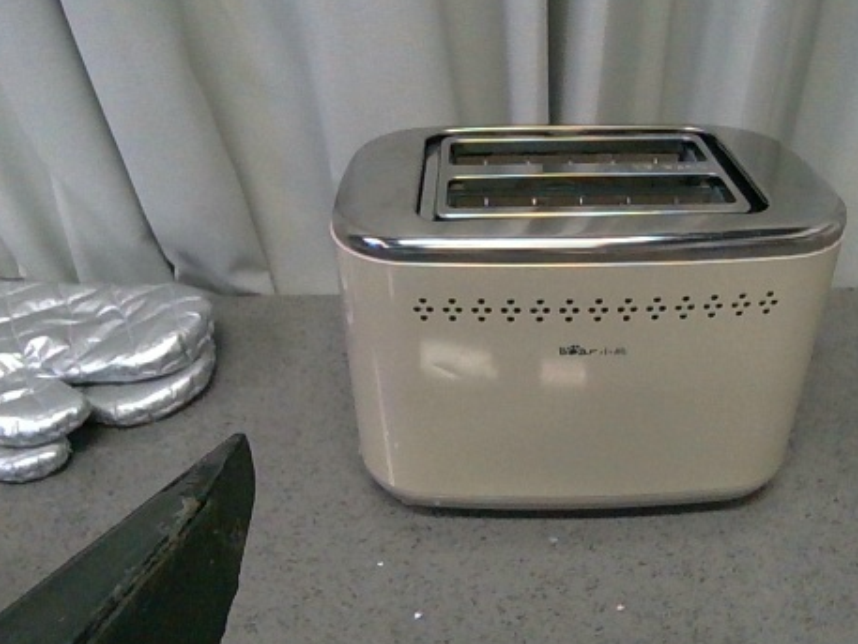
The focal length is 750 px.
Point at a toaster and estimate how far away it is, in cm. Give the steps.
Location: (582, 306)
Opposite edges: (344, 317), (819, 317)
Size in pixels = 819 - 344 = 475 px
Physical size ≈ 23.4 cm
Distance from the camera = focal length * physical size / size in pixels = 750 * 23.4 / 475 = 36.9 cm
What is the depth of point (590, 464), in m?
0.398
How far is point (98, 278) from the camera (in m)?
0.621
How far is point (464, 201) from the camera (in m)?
0.367
